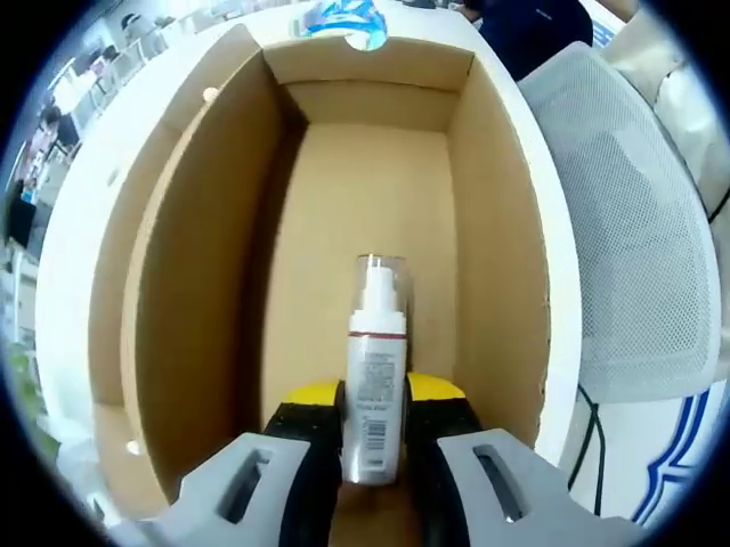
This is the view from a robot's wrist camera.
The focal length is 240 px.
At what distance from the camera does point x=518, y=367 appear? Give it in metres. I'd say 0.078 metres.
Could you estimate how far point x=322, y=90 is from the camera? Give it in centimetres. It's about 14.8 centimetres away.
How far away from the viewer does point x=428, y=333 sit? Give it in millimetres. Close to 149 millimetres.
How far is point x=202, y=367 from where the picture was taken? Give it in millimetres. Point x=202, y=367 sits about 98 millimetres away.
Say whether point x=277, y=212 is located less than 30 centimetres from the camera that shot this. Yep
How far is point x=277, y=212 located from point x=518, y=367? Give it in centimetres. ~17.4 centimetres
